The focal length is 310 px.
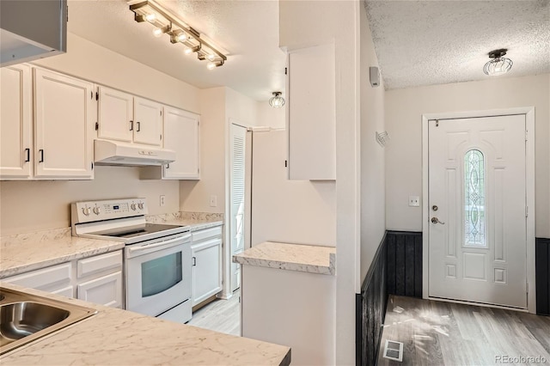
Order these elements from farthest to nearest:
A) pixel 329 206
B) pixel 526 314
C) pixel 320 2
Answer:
pixel 526 314 > pixel 329 206 > pixel 320 2

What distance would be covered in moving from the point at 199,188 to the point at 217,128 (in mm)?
746

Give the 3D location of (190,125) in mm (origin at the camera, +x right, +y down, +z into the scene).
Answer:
(-970, -655, 3568)

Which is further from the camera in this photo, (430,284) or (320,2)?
(430,284)

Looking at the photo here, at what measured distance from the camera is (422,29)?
2215 millimetres

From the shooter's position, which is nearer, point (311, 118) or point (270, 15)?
point (311, 118)

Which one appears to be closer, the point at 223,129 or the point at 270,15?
the point at 270,15

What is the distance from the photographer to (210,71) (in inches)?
126

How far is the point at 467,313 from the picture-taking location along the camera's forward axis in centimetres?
314

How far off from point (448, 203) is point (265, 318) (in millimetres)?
2606

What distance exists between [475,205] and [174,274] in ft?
10.4

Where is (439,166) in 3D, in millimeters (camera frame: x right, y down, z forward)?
(1854, -189, 3510)

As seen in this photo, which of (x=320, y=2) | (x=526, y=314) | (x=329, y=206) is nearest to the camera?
(x=320, y=2)

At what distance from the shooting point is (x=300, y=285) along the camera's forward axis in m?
1.77

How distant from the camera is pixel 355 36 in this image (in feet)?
5.30

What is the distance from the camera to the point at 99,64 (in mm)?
2582

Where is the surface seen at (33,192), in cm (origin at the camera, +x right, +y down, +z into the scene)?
(-184, 7, 236)

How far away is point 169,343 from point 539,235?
372 cm

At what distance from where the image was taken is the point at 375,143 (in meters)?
2.39

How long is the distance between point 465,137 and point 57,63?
385cm

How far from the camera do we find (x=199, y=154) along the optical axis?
3705mm

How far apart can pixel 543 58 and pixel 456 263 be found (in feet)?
6.96

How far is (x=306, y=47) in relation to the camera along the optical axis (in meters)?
1.76
